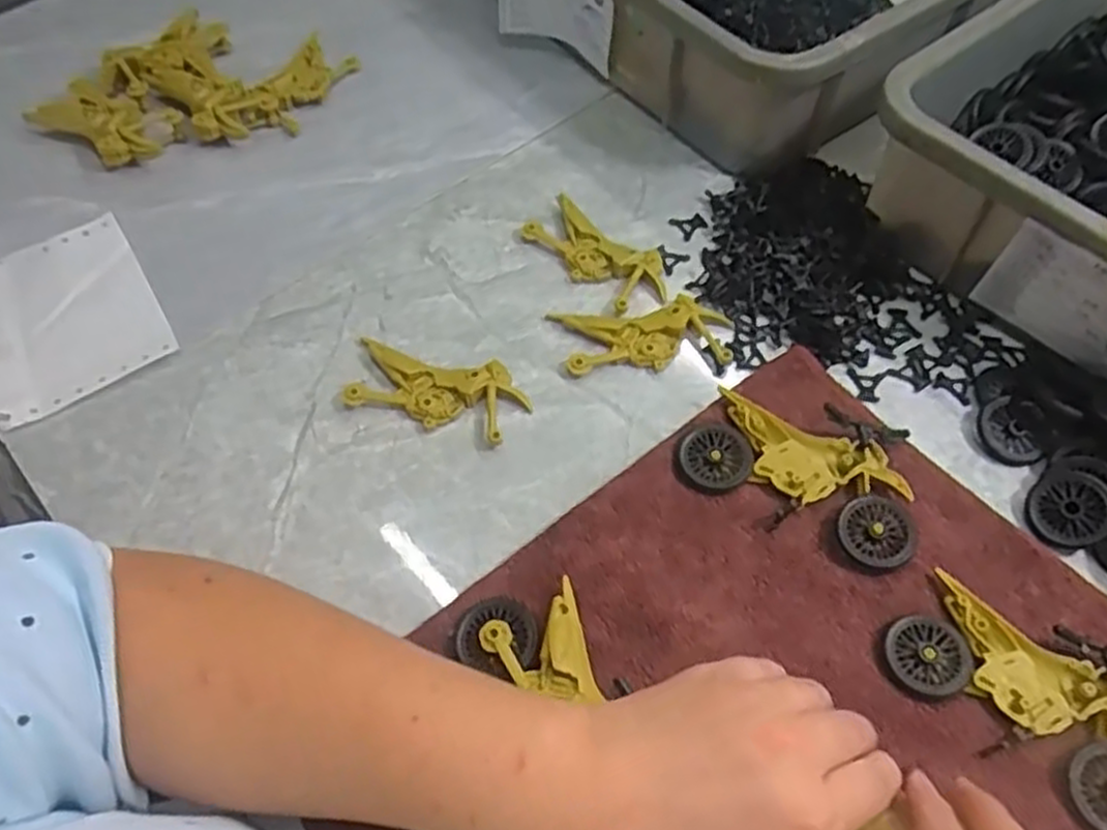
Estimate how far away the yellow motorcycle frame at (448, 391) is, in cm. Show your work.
Opposite edges: (374, 362), (531, 404)
True size ≈ 9.1 cm
Size in pixels = √((531 − 374)² + (404 − 362)²) = 163 px
Focal length ≈ 810 px
Depth = focal length × true size / size in pixels = 810 × 9.1 / 163 = 45.2 cm
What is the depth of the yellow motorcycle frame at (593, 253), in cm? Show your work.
Opposite edges: (521, 228), (667, 300)
True size ≈ 10.2 cm
Size in pixels = √((667 − 521)² + (300 − 228)²) = 163 px
Depth = focal length × true size / size in pixels = 810 × 10.2 / 163 = 50.7 cm
